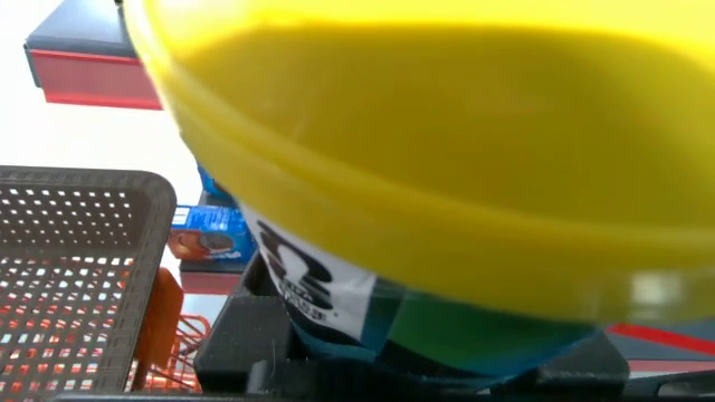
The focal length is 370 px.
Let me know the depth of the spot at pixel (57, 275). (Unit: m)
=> 0.315 meters.
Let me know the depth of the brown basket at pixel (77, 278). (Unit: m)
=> 0.315 meters.
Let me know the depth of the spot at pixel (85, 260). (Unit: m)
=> 0.325 meters.
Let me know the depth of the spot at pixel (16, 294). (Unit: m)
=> 0.302 meters.
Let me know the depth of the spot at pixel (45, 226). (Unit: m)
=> 0.307 meters.
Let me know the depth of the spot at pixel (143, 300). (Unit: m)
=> 0.244 meters.
